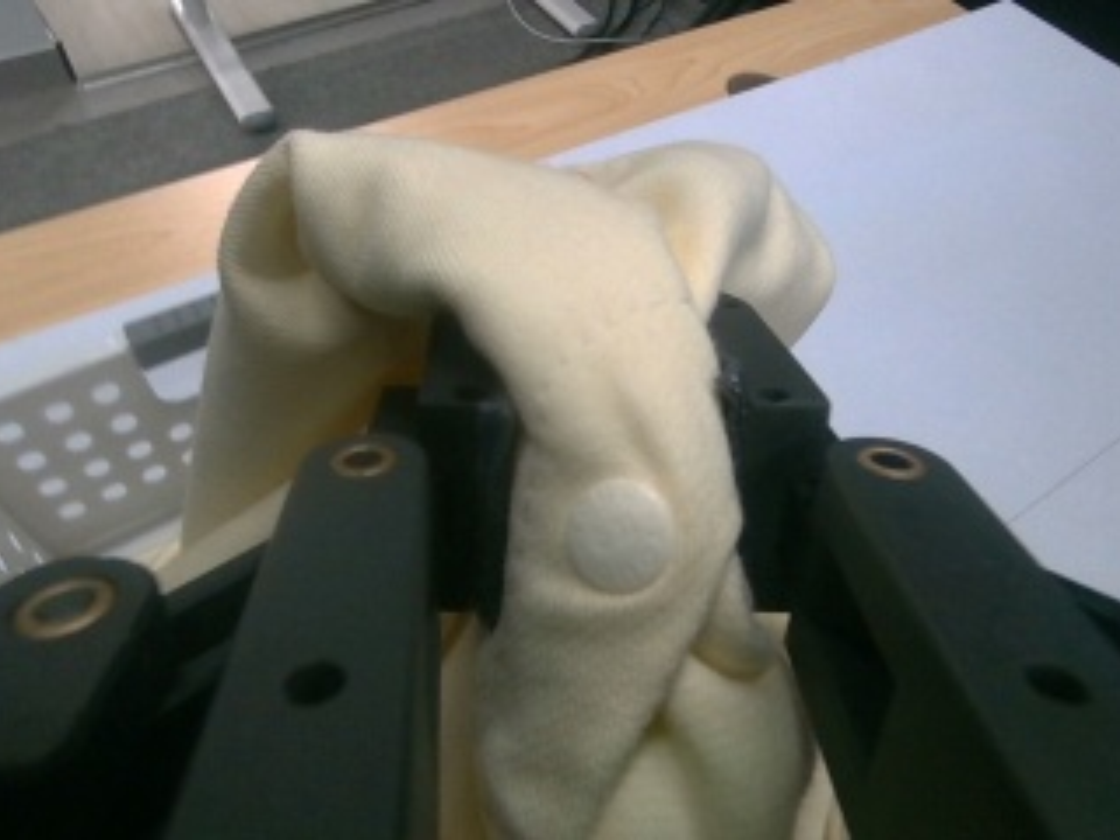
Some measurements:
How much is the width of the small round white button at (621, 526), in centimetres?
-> 1.1 centimetres.
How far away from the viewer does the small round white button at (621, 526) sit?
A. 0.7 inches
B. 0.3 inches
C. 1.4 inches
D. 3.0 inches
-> D
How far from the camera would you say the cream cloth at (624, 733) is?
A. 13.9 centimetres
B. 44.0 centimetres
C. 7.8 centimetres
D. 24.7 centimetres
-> C
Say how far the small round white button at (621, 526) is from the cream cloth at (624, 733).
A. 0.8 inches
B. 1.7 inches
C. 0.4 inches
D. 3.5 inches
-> A
